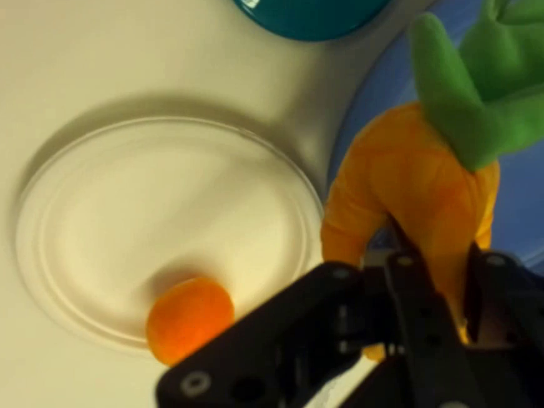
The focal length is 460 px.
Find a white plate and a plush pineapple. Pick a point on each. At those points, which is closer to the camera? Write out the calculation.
White plate: at (141, 201), depth ≈ 26.9 cm
Plush pineapple: at (397, 165), depth ≈ 13.9 cm
Comparison: 13.9 < 26.9
Closer: plush pineapple
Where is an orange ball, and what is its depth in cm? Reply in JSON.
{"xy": [188, 317], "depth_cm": 27.6}
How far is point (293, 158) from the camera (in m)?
0.28
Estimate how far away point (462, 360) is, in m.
0.08
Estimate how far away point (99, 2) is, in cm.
21.6
